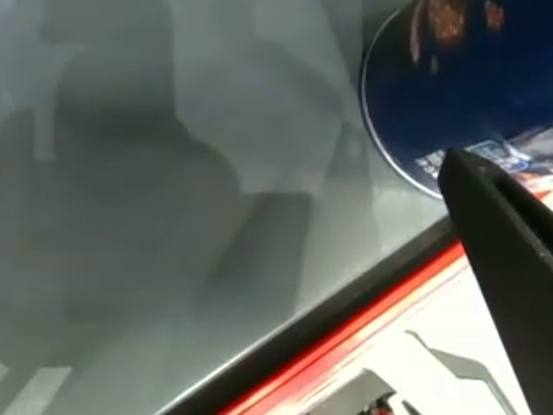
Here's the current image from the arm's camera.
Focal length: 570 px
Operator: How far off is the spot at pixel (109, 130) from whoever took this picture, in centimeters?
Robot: In camera coordinates, the spot at pixel (109, 130) has a depth of 16.8 cm.
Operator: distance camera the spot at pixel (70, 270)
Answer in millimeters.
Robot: From the lens, the spot at pixel (70, 270) is about 160 mm away.
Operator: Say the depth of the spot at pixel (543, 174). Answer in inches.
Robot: Measured from the camera, the spot at pixel (543, 174) is 5.9 in away.
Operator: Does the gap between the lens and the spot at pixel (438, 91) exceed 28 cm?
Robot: no
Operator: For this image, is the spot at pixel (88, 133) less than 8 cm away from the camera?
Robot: no
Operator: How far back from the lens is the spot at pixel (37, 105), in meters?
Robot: In camera coordinates, the spot at pixel (37, 105) has a depth of 0.164 m.
